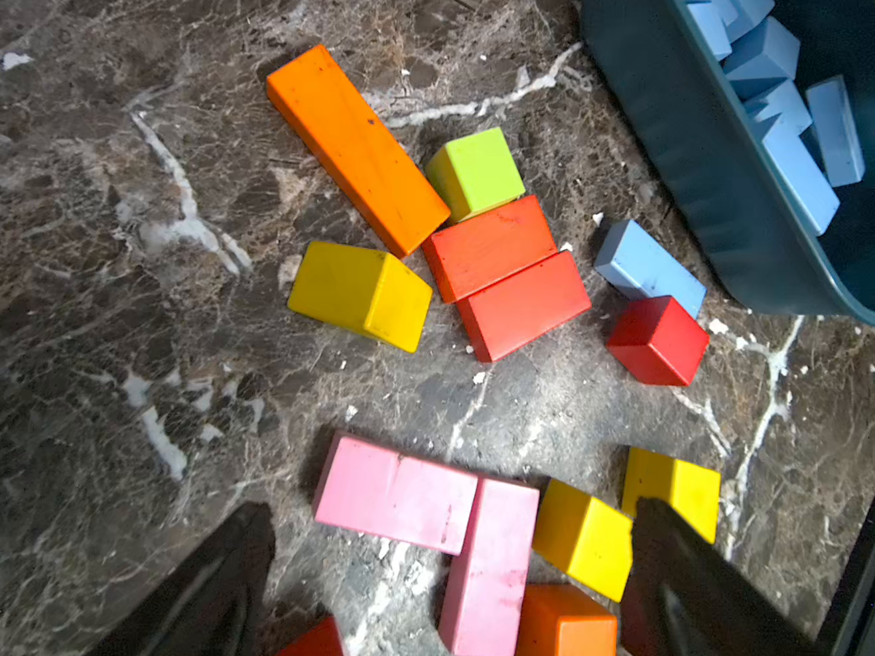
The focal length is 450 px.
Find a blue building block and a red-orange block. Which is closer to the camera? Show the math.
Blue building block: pixel (830, 99), depth: about 27.7 cm
Red-orange block: pixel (503, 240), depth: about 20.4 cm
Compare the depths: 20.4 < 27.7
Closer to the camera: red-orange block
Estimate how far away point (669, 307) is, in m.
0.21
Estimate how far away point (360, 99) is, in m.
0.19
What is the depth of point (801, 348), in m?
0.29
